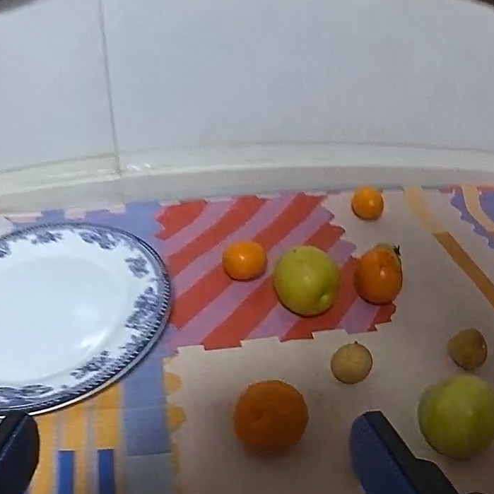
Operator: Would you need to subtract from the plate at (44,313)'s x-coordinate to reach the centre's x?
Robot: no
Operator: If the big orange at (271,412) had been mistakenly moved to exactly where the big green fruit at (460,409) is, which way would it need to go back in the image, right or left?
Robot: left
Operator: In a mirror-image copy of this picture, where would the big orange at (271,412) be relative to the big green fruit at (460,409): left or right?
Robot: right
